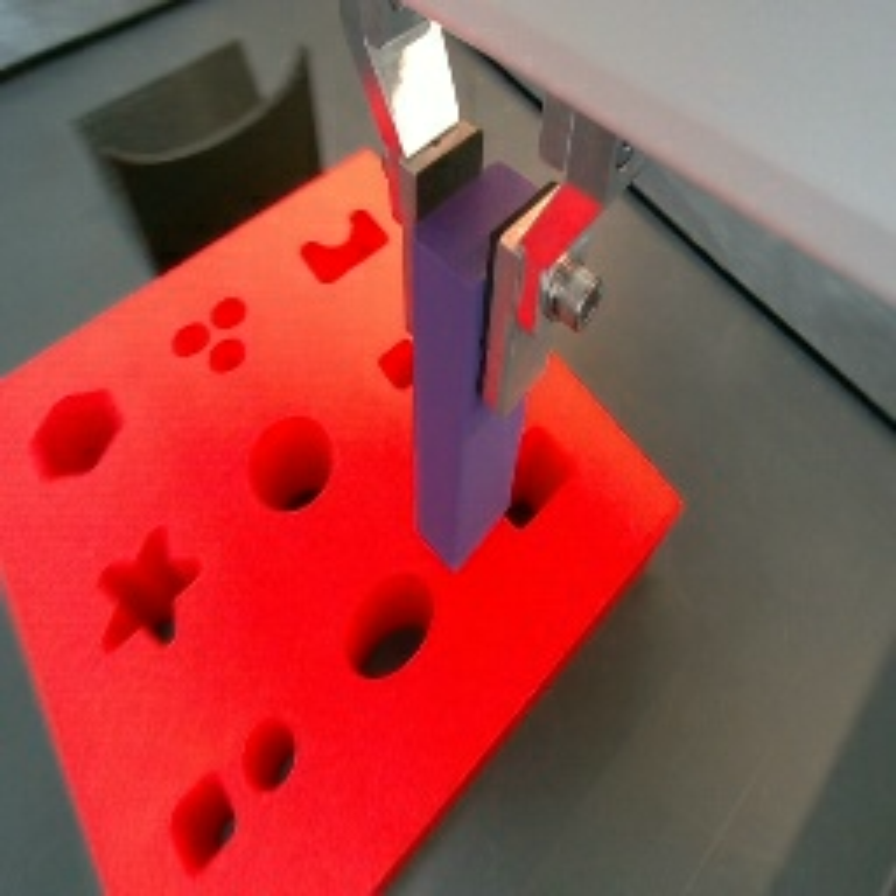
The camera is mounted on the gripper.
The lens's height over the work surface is twenty-five centimetres.
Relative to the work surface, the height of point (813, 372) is zero centimetres.
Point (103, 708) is five centimetres above the work surface.
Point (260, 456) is four centimetres above the work surface.
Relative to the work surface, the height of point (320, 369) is five centimetres.
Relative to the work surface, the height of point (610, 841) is zero centimetres.
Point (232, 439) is five centimetres above the work surface.
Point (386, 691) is five centimetres above the work surface.
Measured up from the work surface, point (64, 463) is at three centimetres.
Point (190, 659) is five centimetres above the work surface.
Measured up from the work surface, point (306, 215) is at five centimetres.
